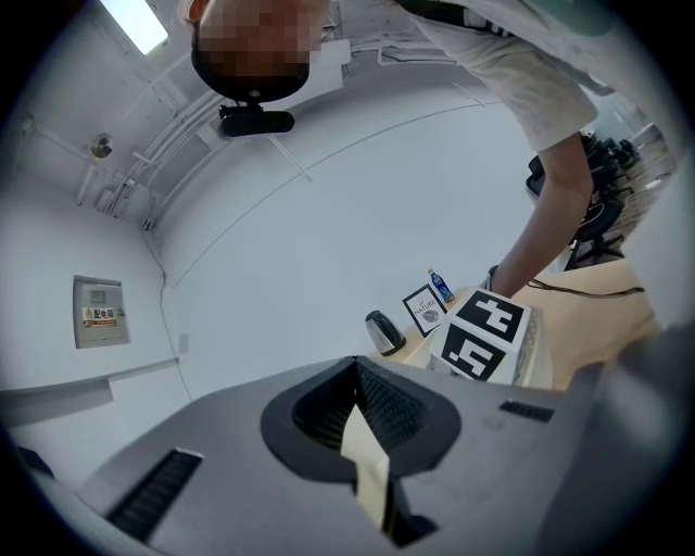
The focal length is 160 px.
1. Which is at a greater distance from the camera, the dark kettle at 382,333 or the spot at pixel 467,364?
dark kettle at 382,333
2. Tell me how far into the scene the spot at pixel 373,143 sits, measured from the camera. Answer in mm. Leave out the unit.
1094
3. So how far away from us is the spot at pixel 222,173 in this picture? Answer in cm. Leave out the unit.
117.7
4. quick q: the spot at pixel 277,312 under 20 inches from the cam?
Nope.
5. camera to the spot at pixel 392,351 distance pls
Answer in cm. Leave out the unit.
74.0
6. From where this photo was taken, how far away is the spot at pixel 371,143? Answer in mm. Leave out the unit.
1095
